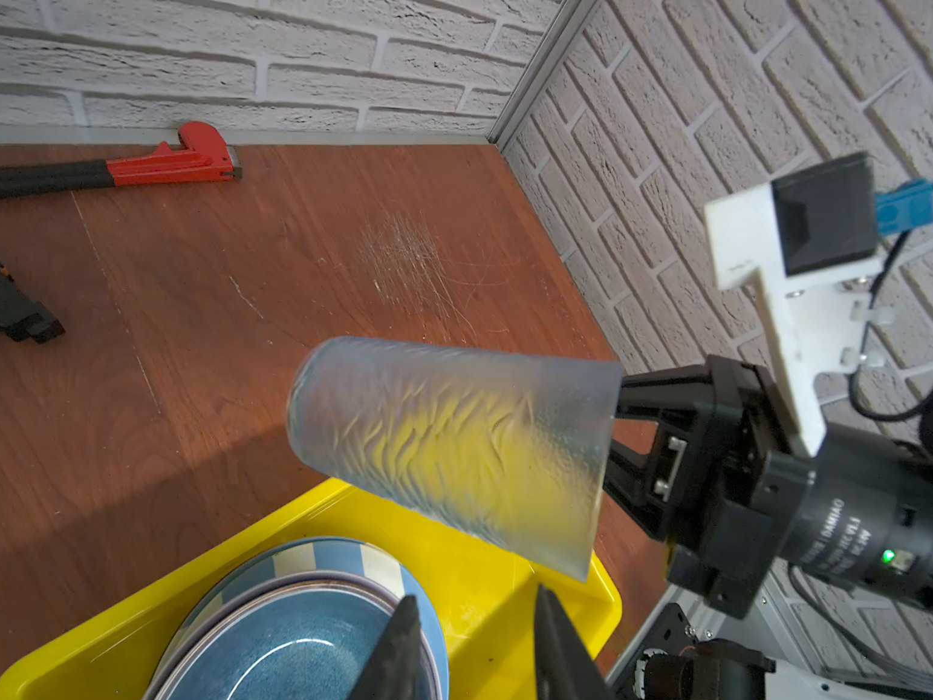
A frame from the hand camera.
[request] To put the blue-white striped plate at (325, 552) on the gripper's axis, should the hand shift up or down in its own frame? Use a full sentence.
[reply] In the end effector's frame, the vertical direction toward the blue-white striped plate at (325, 552) is down.
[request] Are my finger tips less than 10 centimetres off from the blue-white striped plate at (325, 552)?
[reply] No
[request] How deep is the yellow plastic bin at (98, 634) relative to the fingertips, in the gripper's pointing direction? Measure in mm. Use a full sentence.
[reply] Along the gripper's pointing direction, the yellow plastic bin at (98, 634) lies ahead of the fingertips by 79 millimetres.
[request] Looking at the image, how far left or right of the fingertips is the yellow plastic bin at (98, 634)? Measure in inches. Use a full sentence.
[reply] The left-right offset of the yellow plastic bin at (98, 634) with respect to the end effector is 8.0 inches to the left.
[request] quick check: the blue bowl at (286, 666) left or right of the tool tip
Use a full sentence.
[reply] The side of the gripper that the blue bowl at (286, 666) is on is the left.
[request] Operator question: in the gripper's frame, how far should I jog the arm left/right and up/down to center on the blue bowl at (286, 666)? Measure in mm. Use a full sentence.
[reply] To center the blue bowl at (286, 666) on the tool axis, the gripper moves 119 millimetres to the left and 176 millimetres down.
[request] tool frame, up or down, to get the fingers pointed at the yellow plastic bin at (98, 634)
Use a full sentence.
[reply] In the gripper frame, the vertical direction toward the yellow plastic bin at (98, 634) is down.
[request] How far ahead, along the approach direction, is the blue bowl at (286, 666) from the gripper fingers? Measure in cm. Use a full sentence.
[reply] The forward distance from the fingertips along the gripper's pointing direction to the blue bowl at (286, 666) is 9.2 centimetres.
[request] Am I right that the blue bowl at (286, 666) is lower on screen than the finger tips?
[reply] Yes.
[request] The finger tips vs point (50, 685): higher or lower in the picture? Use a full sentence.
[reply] In the picture, the finger tips appear higher than point (50, 685).
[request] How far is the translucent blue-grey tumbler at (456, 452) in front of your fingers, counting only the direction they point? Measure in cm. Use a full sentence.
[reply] The along-axis distance from the fingertips to the translucent blue-grey tumbler at (456, 452) works out to 6.4 centimetres.
